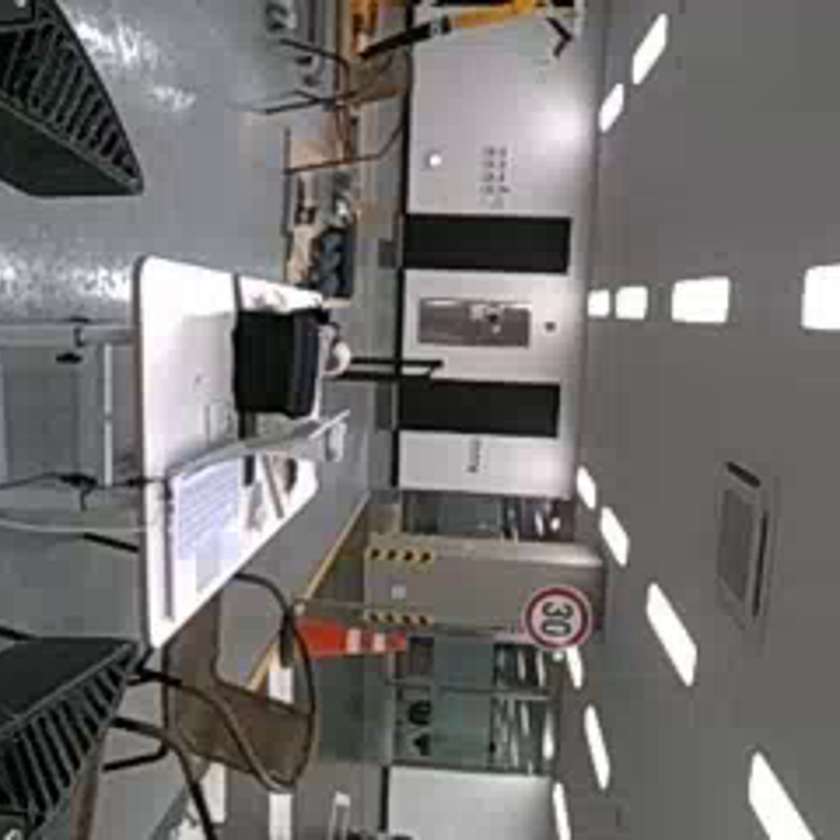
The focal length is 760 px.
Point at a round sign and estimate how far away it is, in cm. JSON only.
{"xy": [558, 617], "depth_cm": 521.0}
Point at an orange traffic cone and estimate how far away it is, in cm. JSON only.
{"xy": [334, 638], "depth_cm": 488.3}
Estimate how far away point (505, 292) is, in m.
9.448
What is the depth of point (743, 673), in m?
4.040
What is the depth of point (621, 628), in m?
6.926
